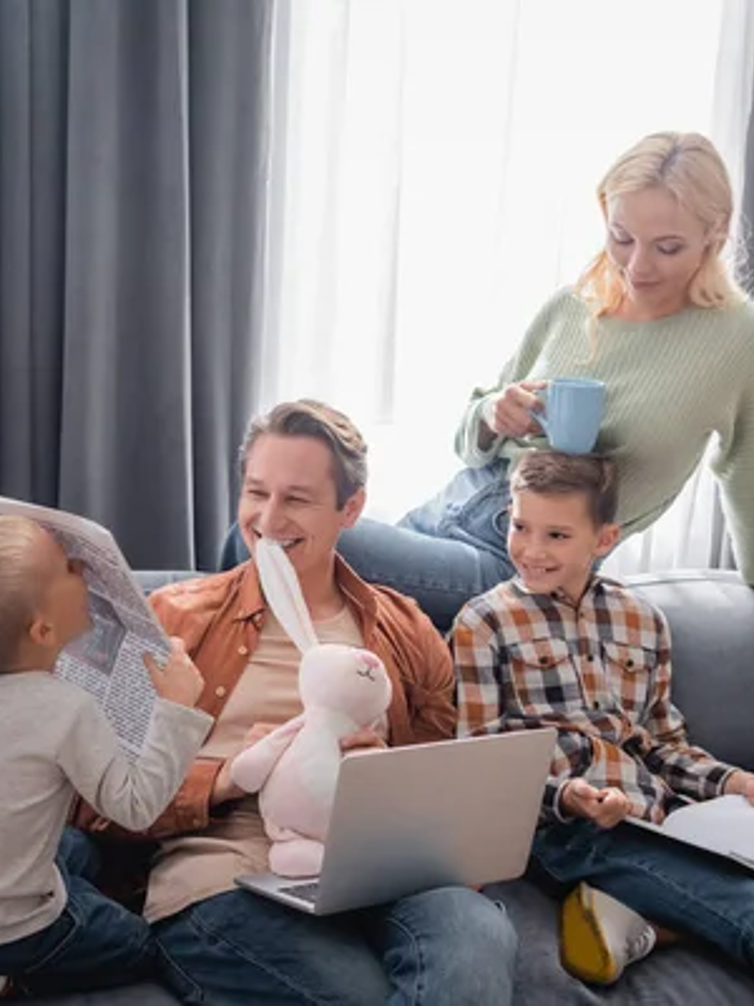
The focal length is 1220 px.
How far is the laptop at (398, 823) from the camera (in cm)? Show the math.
Opposite edges: (241, 879), (537, 825)
True size ≈ 37.0 cm
Apparent size = √((537 − 241)² + (879 − 825)²) = 301 px
Depth = focal length × true size / apparent size = 1220 × 37.0 / 301 = 150.0 cm
